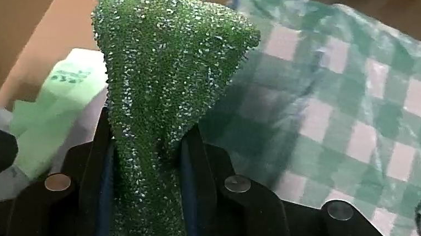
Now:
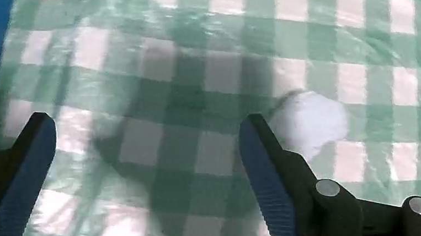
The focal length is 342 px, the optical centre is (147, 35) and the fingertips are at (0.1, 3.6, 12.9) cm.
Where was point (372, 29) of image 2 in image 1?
out of view
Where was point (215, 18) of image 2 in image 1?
[405, 115]
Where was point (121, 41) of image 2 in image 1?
[339, 119]
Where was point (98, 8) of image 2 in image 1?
[328, 84]
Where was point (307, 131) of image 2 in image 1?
out of view
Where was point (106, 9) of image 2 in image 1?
[334, 86]
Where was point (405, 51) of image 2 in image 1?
out of view
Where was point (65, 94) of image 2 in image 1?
[289, 159]
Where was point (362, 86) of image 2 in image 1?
out of view
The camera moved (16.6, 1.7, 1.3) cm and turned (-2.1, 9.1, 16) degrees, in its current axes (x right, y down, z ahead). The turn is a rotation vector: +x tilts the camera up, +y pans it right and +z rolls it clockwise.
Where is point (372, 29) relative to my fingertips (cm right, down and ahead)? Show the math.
Same point in image 1: out of view, so can't triangulate
Estimated depth ~ 26.3 cm
Right of the camera ~ 20.6 cm
Down from the camera ~ -0.5 cm
From the fingertips = (right, down, depth) - fingertips = (20.6, -0.5, 26.3) - (0.1, 3.6, 12.9) = (20.5, -4.1, 13.4) cm
Between the fingers? no
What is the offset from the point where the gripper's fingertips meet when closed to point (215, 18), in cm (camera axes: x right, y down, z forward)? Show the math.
Same point in image 1: (405, 115)
Lens distortion: too large to triangulate
Estimated depth ~ 28.8 cm
Right of the camera = (x - centre x) * depth / focal length = (215 - 147) * 28.8 / 342 = 5.7 cm
Down from the camera = (y - centre y) * depth / focal length = (18 - 35) * 28.8 / 342 = -1.4 cm
From the fingertips = (right, down, depth) - fingertips = (5.7, -1.4, 28.8) - (0.1, 3.6, 12.9) = (5.6, -5.0, 15.9) cm
Between the fingers? no
